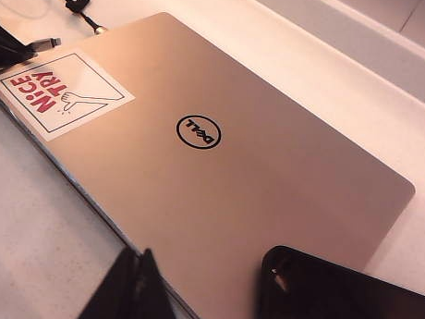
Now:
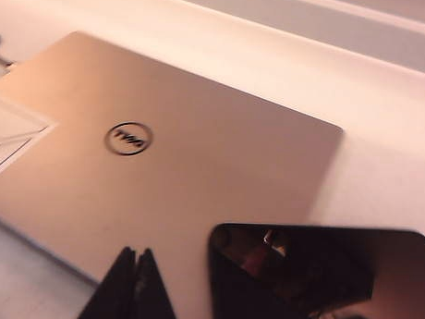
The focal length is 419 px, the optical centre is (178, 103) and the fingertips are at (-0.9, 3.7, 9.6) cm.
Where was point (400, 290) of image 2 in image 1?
out of view
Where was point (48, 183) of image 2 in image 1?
[116, 152]
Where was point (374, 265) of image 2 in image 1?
out of view
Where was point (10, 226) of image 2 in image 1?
[74, 181]
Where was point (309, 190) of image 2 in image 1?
[371, 239]
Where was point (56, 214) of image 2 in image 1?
[119, 184]
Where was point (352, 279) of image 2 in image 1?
out of view
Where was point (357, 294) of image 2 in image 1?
out of view
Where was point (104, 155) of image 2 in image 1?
[173, 141]
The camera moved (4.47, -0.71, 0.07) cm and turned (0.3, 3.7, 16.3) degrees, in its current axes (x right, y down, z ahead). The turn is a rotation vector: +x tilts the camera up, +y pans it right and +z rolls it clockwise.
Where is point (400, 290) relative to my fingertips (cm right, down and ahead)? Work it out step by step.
Match in image 1: out of view, so can't triangulate
Estimated depth ≈ 27.6 cm
Right of the camera = (x - centre x) * depth / focal length = (400 - 178) * 27.6 / 419 = 14.6 cm
Down from the camera = (y - centre y) * depth / focal length = (290 - 103) * 27.6 / 419 = 12.3 cm
From the fingertips = (right, down, depth) - fingertips = (14.6, 12.3, 27.6) - (-0.9, 3.7, 9.6) = (15.5, 8.6, 18.0) cm
Between the fingers? no
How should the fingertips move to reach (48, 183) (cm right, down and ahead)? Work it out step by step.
Match in image 1: (116, 152)
Lens distortion: small
Corrected for the turn = (116, 152) rotated by (-0.3, -3.7, -16.3) degrees = (105, 174)
Shift in x = 105 - 48 = 57 px
Pixels from centre = 105 - 178 = -73 px
Depth = (focal length * move right - pixels from centre * move ahead) / shift = (419 * 4.47 - (-73) * 0.07) / 57 = (1872.93 - (-5.11)) / 57 = 1878.04 / 57 = 32.9 cm
Right of the camera = (x - centre x) * depth / focal length = (48 - 178) * 32.9 / 419 = -10.2 cm
Down from the camera = (y - centre y) * depth / focal length = (183 - 103) * 32.9 / 419 = 6.3 cm
From the fingertips = (right, down, depth) - fingertips = (-10.2, 6.3, 32.9) - (-0.9, 3.7, 9.6) = (-9.3, 2.6, 23.3) cm
Between the fingers? no
